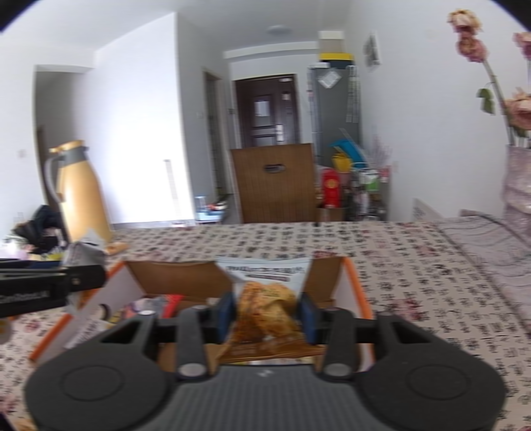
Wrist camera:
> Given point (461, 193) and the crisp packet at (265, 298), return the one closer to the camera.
crisp packet at (265, 298)
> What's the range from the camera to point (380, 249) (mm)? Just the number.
441
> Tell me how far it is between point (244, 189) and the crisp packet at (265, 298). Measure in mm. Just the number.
1011
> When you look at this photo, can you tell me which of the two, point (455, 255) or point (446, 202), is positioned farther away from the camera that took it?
point (446, 202)
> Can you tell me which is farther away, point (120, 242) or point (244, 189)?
point (244, 189)
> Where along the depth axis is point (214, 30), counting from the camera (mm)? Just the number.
2562
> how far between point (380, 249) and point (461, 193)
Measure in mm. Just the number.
720
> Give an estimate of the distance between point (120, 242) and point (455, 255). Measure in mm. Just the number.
797
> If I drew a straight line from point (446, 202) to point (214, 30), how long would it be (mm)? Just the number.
3657
